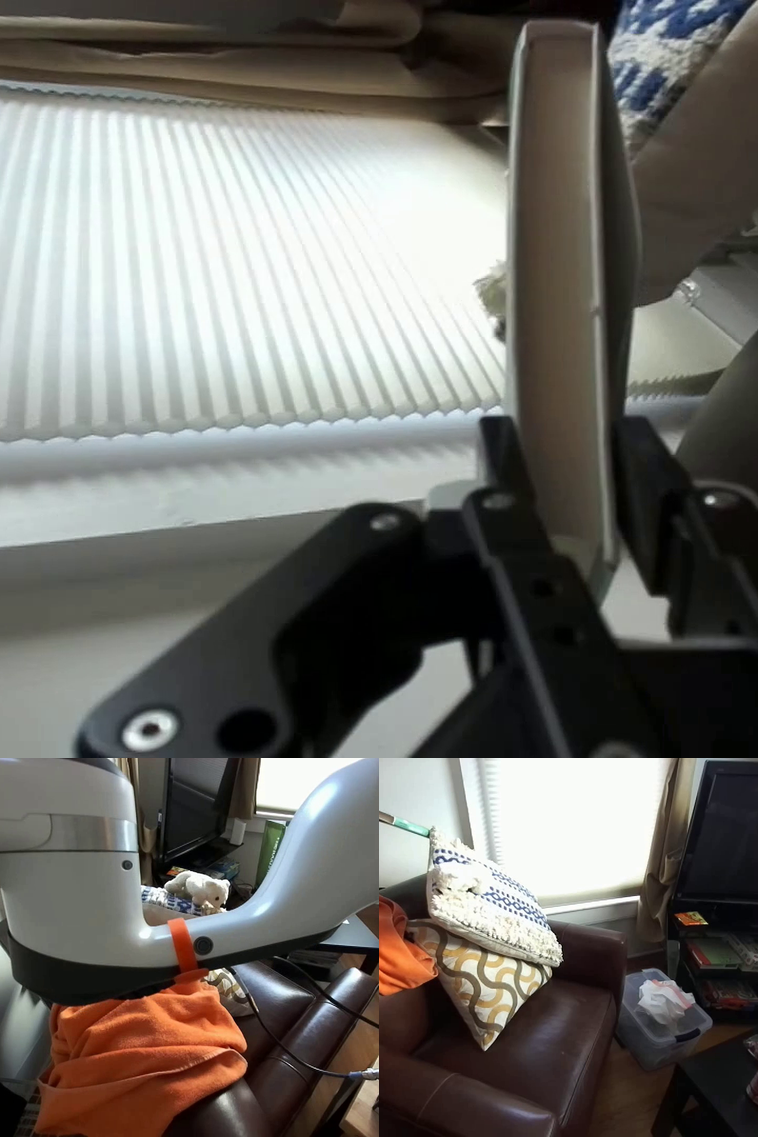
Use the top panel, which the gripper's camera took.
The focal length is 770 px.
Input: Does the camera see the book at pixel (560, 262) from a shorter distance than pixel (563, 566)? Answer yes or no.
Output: no
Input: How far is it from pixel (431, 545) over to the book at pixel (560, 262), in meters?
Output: 0.084m
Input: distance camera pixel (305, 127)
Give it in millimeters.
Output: 1180mm
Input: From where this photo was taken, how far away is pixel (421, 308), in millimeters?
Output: 825mm
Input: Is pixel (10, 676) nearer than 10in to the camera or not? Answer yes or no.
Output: no
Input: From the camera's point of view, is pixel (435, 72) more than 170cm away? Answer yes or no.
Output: no
